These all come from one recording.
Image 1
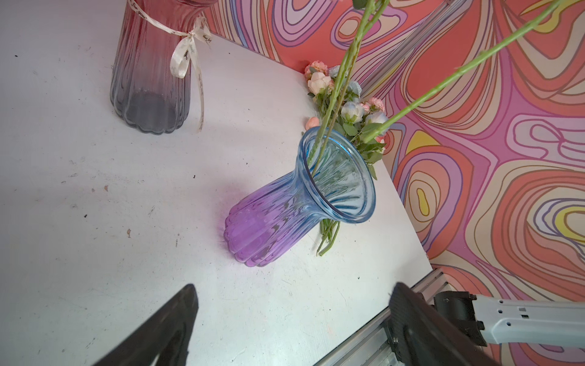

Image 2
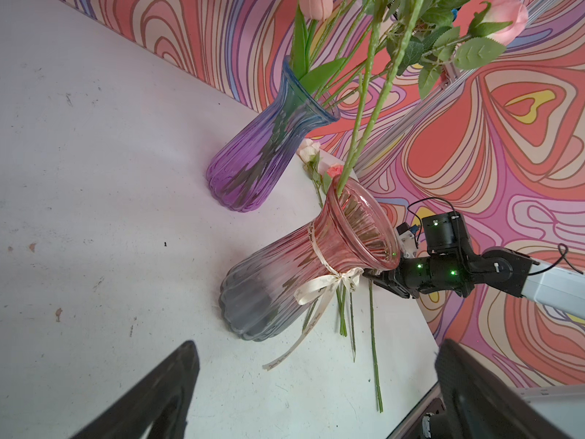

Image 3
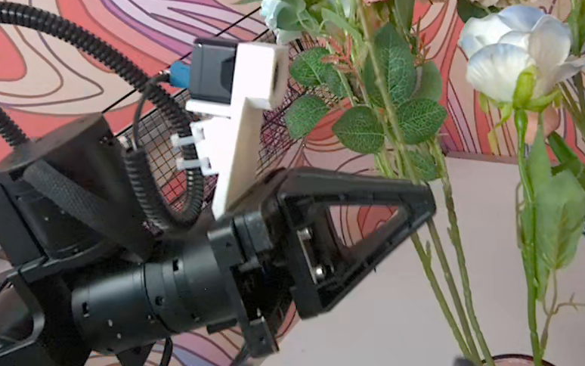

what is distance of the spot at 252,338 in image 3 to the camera approx. 10.2 in
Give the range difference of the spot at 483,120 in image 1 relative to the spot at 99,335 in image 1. approx. 16.0 in
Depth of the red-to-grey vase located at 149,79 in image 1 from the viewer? approx. 10.2 in
